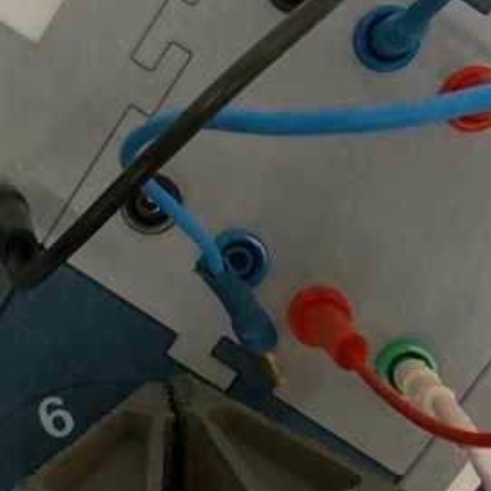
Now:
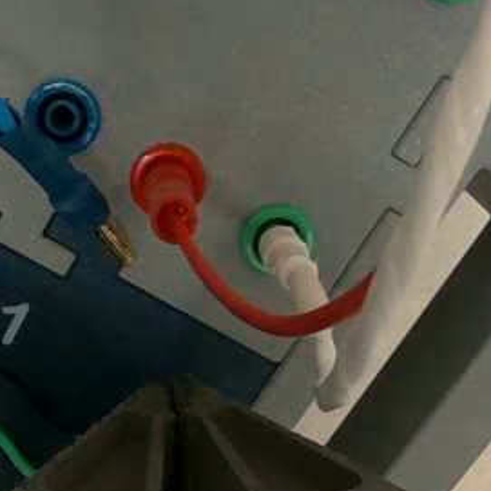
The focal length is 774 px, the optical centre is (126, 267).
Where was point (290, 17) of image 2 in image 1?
[426, 192]
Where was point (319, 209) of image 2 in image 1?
[442, 346]
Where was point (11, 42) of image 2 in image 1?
[201, 199]
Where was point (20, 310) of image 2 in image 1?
hidden
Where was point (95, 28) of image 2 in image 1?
[269, 191]
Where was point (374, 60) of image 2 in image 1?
out of view
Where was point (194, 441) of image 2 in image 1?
on the gripper
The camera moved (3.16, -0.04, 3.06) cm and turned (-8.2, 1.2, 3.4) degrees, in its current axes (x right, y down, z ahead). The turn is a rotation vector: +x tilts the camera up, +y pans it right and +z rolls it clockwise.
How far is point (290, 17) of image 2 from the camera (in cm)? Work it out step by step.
In image 1: (426, 192)
Lens distortion: small
Without the rotation = (426, 192) rotated by (8.2, -1.2, -3.4) degrees = (407, 61)
Parallax in x = 407 - 290 = 117 px
Pixels from centre = 407 - 126 = 281 px
Depth = (focal length × move right - pixels from centre × move ahead) / parallax = (774 × 3.16 - 281 × 3.06) / 117 = (2445.84 - 859.86) / 117 = 1585.98 / 117 = 13.6 cm
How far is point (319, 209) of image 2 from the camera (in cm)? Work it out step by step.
In image 1: (442, 346)
Lens distortion: small
Without the rotation = (442, 346) rotated by (8.2, -1.2, -3.4) degrees = (423, 217)
Parallax in x = 423 - 319 = 104 px
Pixels from centre = 423 - 126 = 297 px
Depth = (focal length × move right - pixels from centre × move ahead) / parallax = (774 × 3.16 - 297 × 3.06) / 104 = (2445.84 - 908.82) / 104 = 1537.02 / 104 = 14.8 cm
